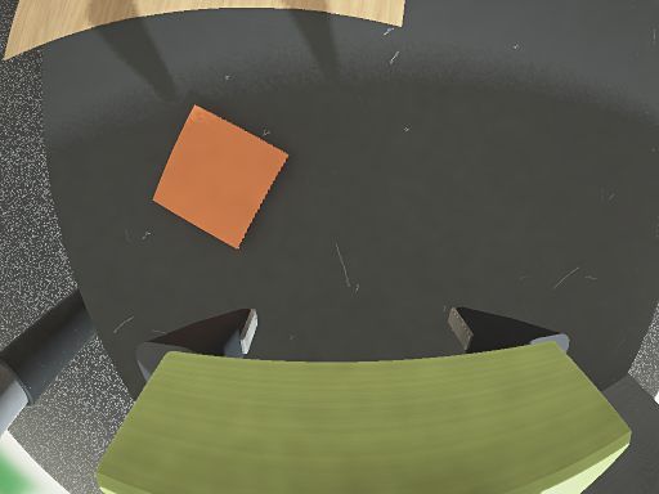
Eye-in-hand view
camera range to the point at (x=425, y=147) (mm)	160
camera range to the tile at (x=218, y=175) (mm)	154
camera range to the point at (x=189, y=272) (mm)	179
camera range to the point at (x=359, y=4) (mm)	128
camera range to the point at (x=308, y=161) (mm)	160
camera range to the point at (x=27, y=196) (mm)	793
